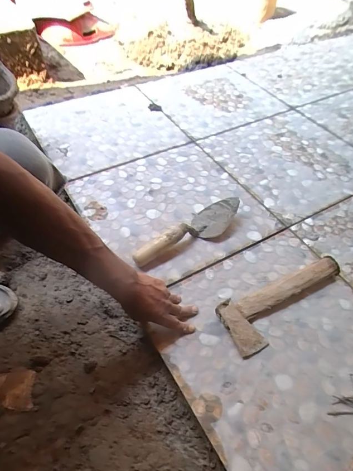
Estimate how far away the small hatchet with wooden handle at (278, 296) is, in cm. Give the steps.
Endpoints: (225, 328), (340, 271)
Real span ≈ 24.2 cm
Span in the image = √((340 − 225)² + (328 − 271)²) = 128 px
Focal length ≈ 310 px
Depth = focal length × real span ÷ span in the image = 310 × 24.2 ÷ 128 = 58.6 cm
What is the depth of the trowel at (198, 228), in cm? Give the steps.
Endpoints: (136, 265), (240, 203)
Real span ≈ 26.1 cm
Span in the image = √((240 − 136)² + (265 − 203)²) = 121 px
Depth = focal length × real span ÷ span in the image = 310 × 26.1 ÷ 121 = 66.9 cm
